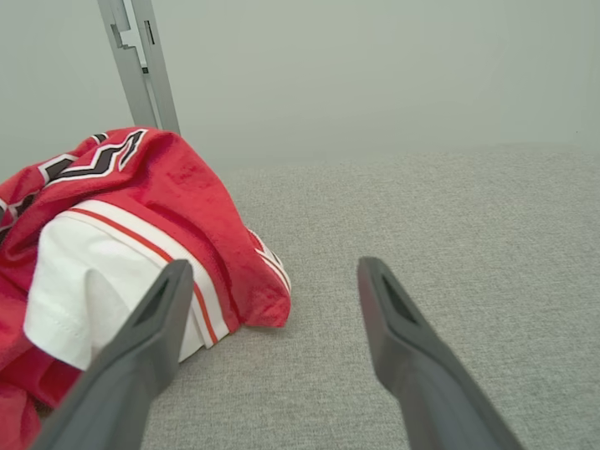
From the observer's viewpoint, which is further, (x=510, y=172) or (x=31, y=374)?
(x=510, y=172)

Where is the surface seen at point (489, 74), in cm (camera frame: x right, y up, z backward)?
(32.3, 25.8, -74.7)

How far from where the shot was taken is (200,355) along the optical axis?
23.8 centimetres

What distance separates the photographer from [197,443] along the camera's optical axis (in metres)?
0.198

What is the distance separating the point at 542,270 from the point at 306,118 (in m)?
0.532

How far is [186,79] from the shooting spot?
0.698 metres

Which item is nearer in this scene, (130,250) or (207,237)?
(130,250)

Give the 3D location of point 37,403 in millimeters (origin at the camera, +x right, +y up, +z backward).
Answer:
(-140, -95, -202)

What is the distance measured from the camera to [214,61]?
2.254 feet

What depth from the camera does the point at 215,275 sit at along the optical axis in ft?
0.748

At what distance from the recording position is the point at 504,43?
721 millimetres

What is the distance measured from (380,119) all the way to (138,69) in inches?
16.98

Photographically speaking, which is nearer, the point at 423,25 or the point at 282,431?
the point at 282,431

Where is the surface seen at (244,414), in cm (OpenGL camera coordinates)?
(-2.9, -9.9, -21.0)

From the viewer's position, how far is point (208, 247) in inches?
8.90

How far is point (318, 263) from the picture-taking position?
0.305 metres

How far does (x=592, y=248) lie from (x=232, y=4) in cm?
58.4

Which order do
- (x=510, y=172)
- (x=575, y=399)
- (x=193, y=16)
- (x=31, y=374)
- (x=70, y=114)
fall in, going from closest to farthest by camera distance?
(x=31, y=374) → (x=575, y=399) → (x=510, y=172) → (x=193, y=16) → (x=70, y=114)

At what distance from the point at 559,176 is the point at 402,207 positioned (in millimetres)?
169

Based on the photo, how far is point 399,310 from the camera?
92 millimetres

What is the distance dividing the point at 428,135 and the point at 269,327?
63.7 centimetres

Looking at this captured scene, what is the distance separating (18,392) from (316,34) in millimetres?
654

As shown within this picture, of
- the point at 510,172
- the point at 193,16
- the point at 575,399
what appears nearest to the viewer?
the point at 575,399
